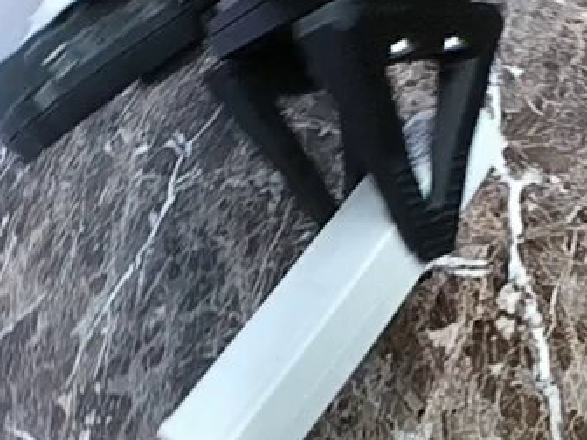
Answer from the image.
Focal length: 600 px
The estimated depth of pixel (509, 91) from the camera is 32.1cm.
The z-distance from the camera to pixel (110, 4) is 12.9cm.
Pixel (28, 276) sits 44.3cm from the camera.
The offset in depth of pixel (308, 84) relative to pixel (247, 351) is 3.6cm.
From the viewpoint of this photo, pixel (179, 343) is 33.9cm away.
Pixel (131, 269) appears at a camera distance of 38.9cm.
